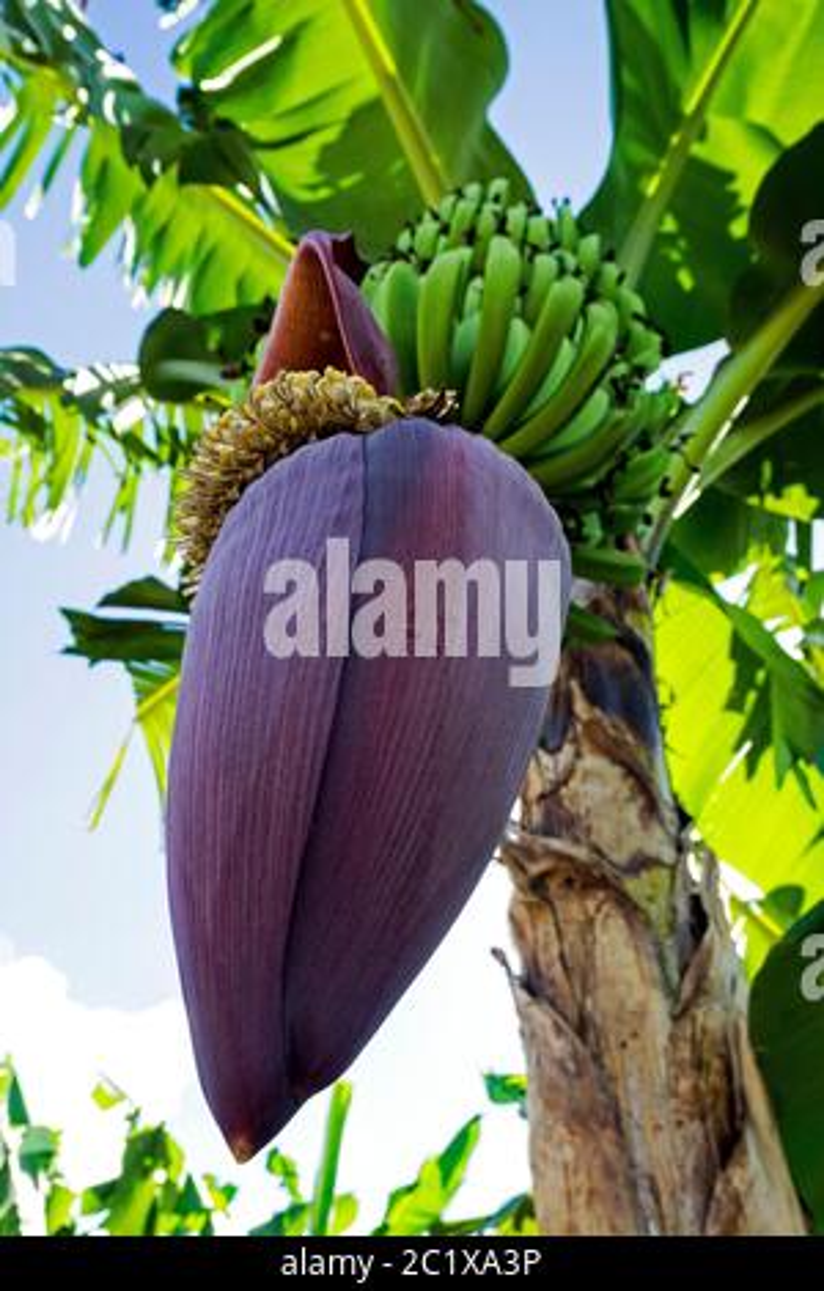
As the crow flies, the green banana at pixel (493, 325) to the banana bunch at pixel (536, 358) is 0.03 metres.
